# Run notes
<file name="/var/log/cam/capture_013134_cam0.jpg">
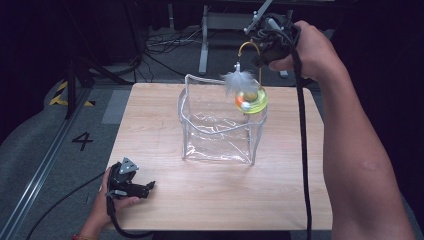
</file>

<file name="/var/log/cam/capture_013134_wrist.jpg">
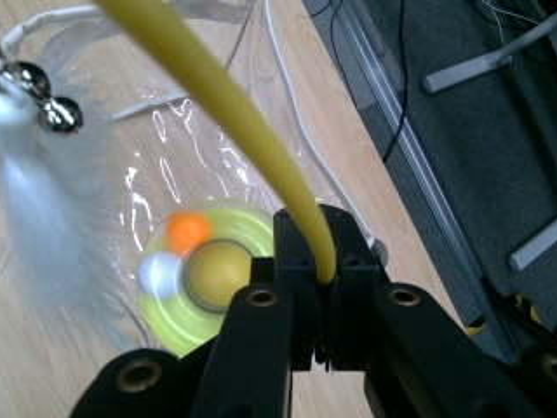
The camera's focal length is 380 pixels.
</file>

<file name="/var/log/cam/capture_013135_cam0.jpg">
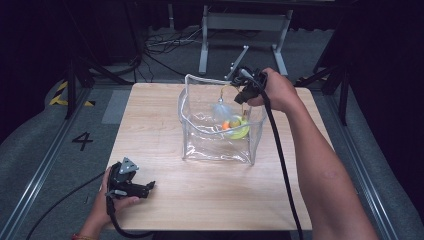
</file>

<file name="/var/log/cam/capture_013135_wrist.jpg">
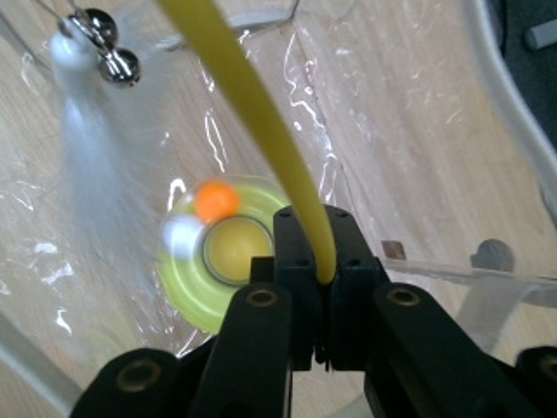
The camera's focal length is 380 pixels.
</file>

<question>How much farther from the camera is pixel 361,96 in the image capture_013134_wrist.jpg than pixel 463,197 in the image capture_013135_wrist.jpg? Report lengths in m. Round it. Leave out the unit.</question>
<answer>1.0</answer>
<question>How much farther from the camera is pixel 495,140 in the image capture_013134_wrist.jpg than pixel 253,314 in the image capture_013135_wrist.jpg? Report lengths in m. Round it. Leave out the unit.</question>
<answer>1.5</answer>
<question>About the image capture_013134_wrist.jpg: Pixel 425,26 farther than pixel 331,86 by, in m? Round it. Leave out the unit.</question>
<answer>1.0</answer>
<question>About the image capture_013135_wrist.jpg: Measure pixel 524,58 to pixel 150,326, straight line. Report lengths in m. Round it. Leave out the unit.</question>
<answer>1.4</answer>
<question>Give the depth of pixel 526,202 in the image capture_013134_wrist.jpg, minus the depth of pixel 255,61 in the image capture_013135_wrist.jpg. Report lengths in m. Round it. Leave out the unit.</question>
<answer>1.3</answer>
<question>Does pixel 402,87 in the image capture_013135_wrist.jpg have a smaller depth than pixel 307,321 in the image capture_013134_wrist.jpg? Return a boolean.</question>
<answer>false</answer>
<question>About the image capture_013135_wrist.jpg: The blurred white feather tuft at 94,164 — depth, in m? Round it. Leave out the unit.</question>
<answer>0.3</answer>
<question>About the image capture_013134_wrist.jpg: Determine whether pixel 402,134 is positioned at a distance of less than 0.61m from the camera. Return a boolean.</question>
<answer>false</answer>
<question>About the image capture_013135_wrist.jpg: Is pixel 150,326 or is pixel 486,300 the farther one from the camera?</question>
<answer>pixel 150,326</answer>
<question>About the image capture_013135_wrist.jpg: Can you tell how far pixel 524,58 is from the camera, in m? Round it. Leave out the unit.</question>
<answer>1.2</answer>
